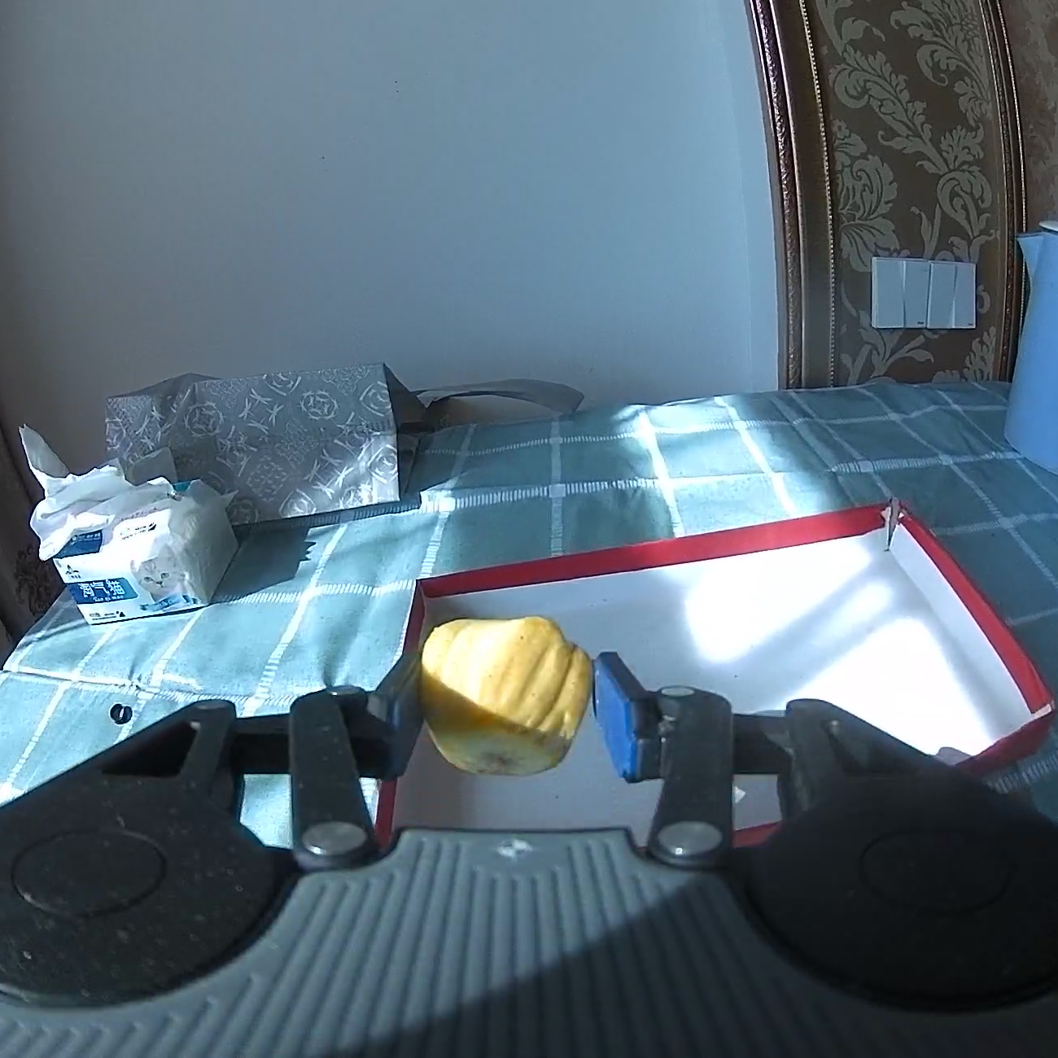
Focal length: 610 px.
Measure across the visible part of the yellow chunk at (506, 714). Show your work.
True size ≈ 3.7 cm
Edge pixels: (503, 618), (508, 775)
Size in the image = √((508 - 503)² + (775 - 618)²) = 157 px
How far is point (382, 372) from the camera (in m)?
0.461
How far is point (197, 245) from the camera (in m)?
0.679
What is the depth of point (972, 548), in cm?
34.0
